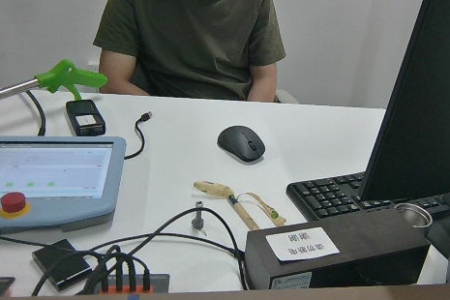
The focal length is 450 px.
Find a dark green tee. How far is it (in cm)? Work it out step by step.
Location: (195, 41)
Opposite edges: (101, 21), (279, 32)
Apparent size = sqrt((279 - 101)^2 + (32 - 21)^2) = 178 px
Real size ≈ 48.8 cm
Distance = focal length * real size / apparent size = 450 * 48.8 / 178 = 123.4 cm
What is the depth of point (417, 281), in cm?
61.6
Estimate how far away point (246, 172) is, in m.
0.803
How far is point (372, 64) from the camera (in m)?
2.470
